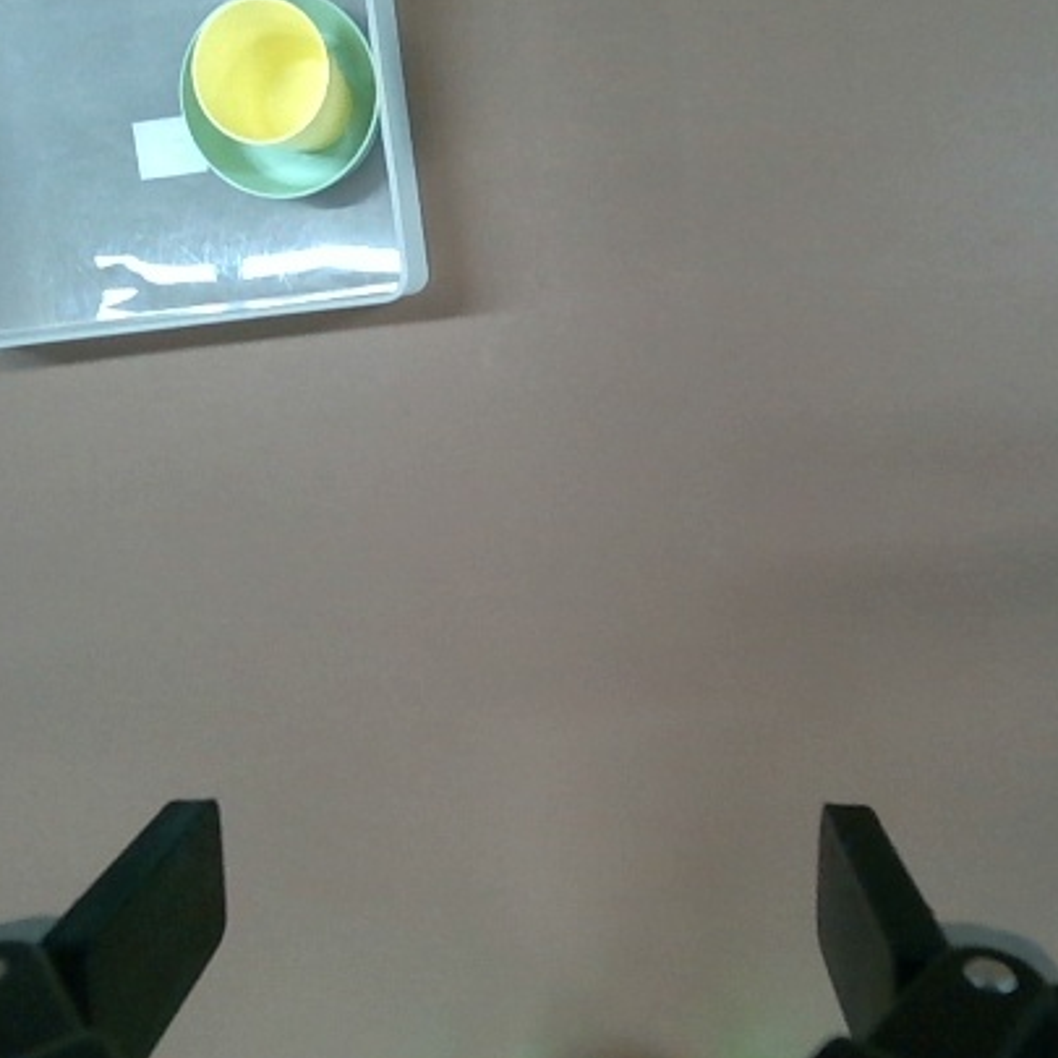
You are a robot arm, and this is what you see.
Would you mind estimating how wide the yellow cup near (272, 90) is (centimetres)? 7.6
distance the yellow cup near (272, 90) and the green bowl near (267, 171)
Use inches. 1.9
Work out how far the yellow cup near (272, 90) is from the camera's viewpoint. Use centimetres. 57.0
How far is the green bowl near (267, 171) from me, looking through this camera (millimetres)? 600
